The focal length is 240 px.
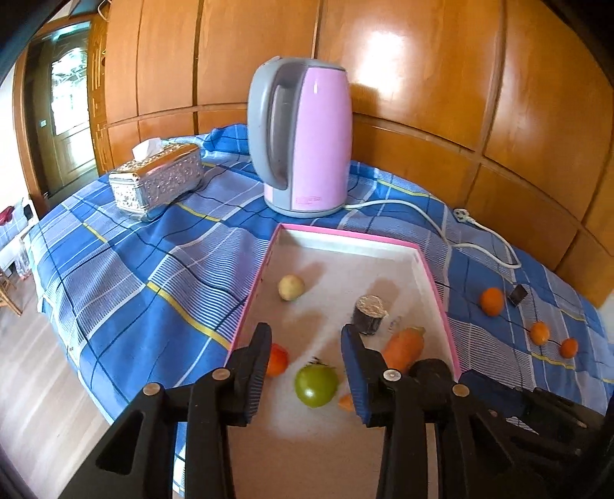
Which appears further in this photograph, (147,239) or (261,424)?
(147,239)

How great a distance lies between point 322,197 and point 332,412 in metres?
0.288

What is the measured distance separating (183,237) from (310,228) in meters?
0.185

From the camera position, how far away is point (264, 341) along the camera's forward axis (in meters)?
0.104

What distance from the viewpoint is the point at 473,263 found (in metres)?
0.313

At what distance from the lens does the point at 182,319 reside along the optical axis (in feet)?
0.676

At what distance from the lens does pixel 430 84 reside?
1.036 feet

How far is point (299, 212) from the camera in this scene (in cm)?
35.6

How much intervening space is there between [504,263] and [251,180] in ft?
1.701

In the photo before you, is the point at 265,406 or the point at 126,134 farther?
the point at 126,134

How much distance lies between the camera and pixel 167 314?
20.5 centimetres

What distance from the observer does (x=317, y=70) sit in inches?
8.82

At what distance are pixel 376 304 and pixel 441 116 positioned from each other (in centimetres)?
42.6

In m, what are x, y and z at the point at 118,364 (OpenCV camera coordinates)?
(-0.179, 0.093, 0.160)

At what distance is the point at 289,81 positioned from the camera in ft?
0.734

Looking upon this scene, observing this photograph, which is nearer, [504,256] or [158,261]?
[158,261]

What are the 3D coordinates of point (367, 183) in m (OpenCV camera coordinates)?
(0.137, -0.185, 0.484)

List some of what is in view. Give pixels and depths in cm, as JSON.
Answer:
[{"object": "green tomato", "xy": [316, 385], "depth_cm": 15.1}, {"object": "silver tissue box", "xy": [157, 180], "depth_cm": 32.8}, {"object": "pink kettle", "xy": [307, 130], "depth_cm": 27.4}, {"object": "blue plaid cloth", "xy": [127, 268], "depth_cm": 25.8}]
